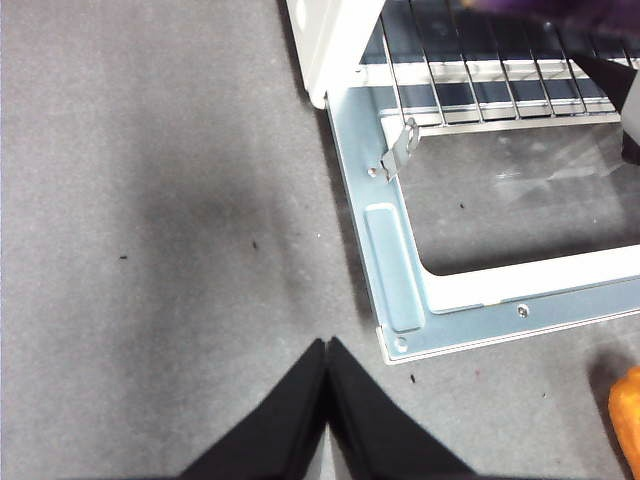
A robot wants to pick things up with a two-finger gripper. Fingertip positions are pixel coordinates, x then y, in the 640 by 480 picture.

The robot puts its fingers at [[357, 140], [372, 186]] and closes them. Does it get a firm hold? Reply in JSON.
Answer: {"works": false, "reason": "slips"}

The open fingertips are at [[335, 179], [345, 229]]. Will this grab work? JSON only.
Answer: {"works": false, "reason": "misses"}

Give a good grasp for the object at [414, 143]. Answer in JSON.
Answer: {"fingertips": [[373, 164], [416, 156]]}

